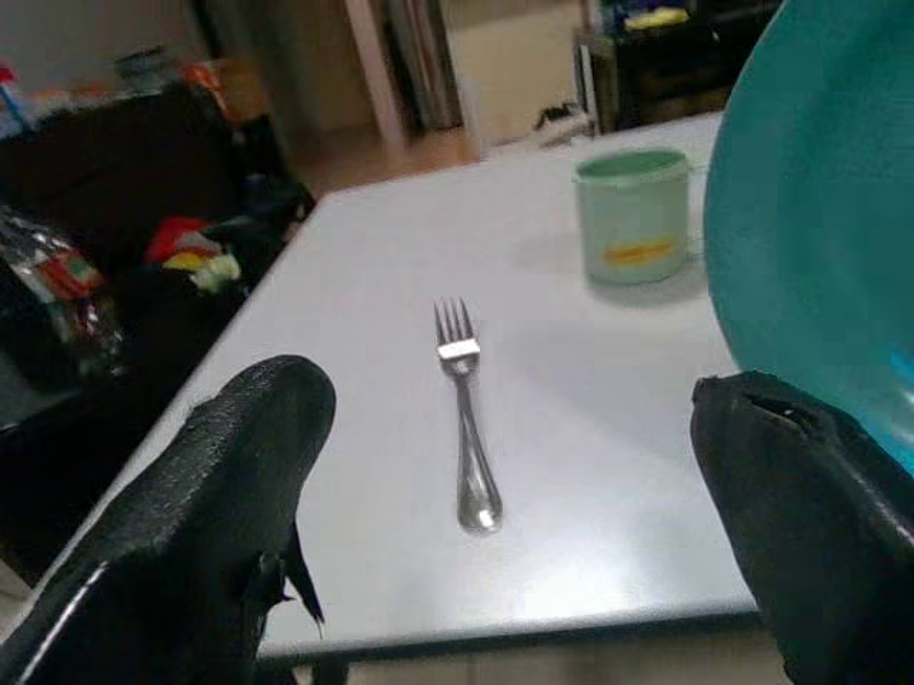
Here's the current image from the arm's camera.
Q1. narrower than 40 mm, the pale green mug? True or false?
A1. False

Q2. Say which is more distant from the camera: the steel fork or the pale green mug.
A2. The pale green mug is deeper.

